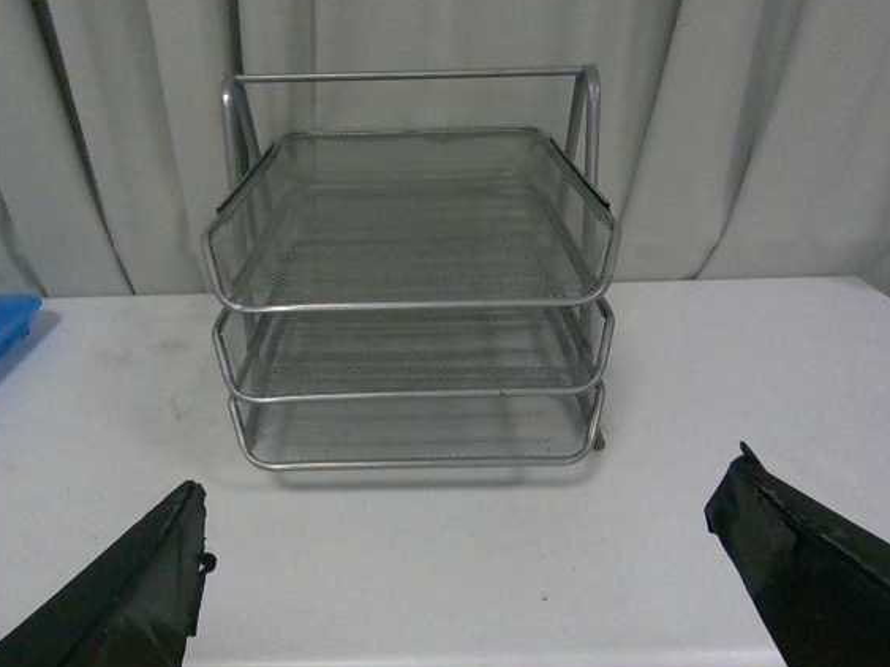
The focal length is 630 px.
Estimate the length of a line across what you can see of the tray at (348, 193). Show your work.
Real span: about 25.9 cm
Edges: (212, 224), (611, 215)
Span in pixels = sqrt((611 - 212)^2 + (224 - 215)^2) = 399 px
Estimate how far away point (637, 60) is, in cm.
59.5
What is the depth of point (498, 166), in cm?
65.9
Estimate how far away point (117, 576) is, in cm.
7.6
